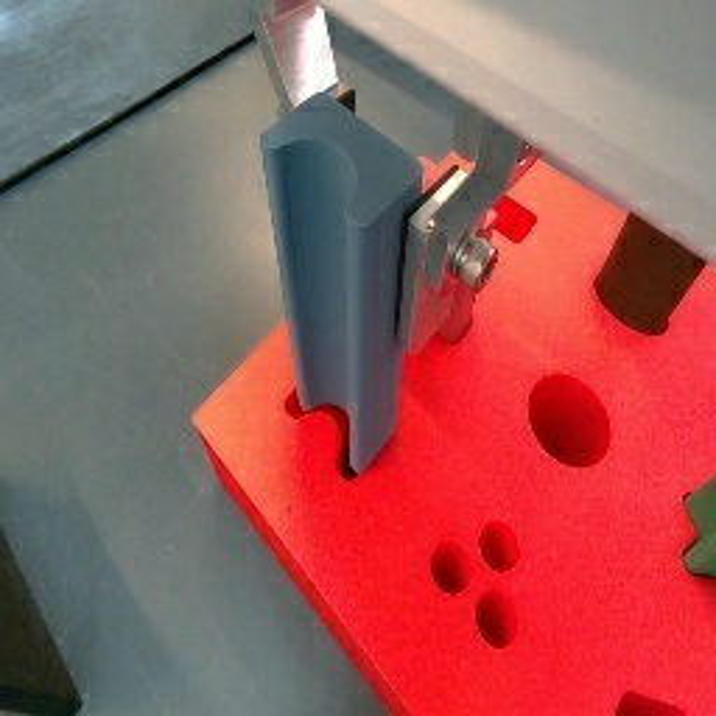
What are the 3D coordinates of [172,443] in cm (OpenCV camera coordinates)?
(-9.8, 3.5, 24.0)

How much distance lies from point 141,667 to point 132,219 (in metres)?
0.230

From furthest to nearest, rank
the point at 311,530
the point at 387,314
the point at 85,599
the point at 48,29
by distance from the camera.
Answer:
the point at 48,29
the point at 85,599
the point at 311,530
the point at 387,314

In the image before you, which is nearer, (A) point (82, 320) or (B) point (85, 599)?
(B) point (85, 599)

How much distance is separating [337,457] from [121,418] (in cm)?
14.0

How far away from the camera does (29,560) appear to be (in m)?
0.213

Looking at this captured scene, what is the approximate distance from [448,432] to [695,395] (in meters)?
0.114

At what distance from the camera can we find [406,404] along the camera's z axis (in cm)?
19.3

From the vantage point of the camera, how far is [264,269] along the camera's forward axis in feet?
0.974

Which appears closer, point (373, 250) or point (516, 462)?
point (373, 250)

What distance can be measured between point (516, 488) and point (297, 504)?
0.088 meters

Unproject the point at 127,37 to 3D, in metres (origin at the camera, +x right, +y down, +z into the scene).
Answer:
(-0.192, -0.207, 0.372)

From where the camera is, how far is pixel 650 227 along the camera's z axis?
18.6 centimetres

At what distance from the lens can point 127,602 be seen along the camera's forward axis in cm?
20.4

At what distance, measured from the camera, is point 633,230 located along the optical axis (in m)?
0.194

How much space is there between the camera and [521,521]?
17.0 cm

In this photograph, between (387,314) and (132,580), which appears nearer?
(387,314)

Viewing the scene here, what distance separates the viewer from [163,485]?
0.753 feet

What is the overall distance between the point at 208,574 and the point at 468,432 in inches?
5.24

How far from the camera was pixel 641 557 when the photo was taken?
0.164 meters

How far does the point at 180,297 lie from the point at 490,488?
213 millimetres

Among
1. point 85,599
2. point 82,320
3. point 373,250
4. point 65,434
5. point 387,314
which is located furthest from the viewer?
point 82,320

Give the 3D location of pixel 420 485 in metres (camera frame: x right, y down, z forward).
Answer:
(0.029, 0.039, 0.177)
